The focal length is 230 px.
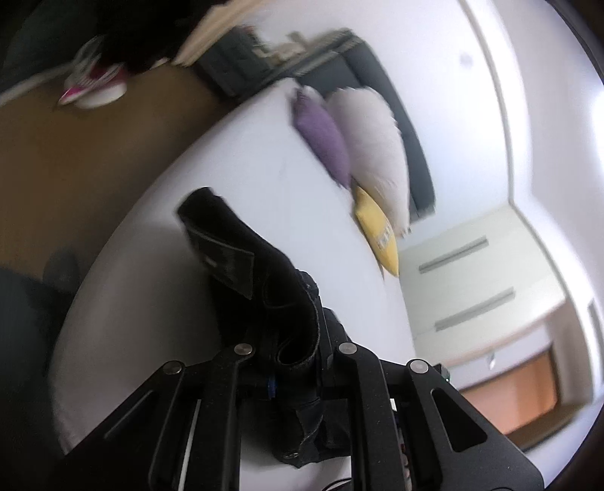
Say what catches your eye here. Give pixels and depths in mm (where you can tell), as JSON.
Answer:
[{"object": "pillows", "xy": [339, 147], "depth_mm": 1029}, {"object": "white bed", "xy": [241, 151]}, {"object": "pants", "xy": [264, 272]}]

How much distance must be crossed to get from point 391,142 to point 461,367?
8.744 ft

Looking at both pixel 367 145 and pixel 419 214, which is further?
pixel 419 214

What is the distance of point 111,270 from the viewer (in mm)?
168

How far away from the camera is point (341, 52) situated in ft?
4.658

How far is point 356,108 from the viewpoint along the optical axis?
1297 millimetres

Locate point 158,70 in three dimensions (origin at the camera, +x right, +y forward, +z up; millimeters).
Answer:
(-934, 1039, 1204)

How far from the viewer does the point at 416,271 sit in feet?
9.810

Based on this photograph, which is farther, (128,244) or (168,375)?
(128,244)

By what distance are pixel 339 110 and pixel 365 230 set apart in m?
0.838

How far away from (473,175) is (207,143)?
115.13 inches

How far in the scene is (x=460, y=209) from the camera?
8.165 feet

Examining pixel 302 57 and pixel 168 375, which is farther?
pixel 302 57

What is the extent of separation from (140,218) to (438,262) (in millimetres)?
3397

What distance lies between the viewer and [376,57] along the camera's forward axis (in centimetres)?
142.6

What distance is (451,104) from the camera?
1.598 m

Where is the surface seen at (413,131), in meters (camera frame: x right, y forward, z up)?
(1.144, 1.865, 1.123)

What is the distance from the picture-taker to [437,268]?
2809 mm
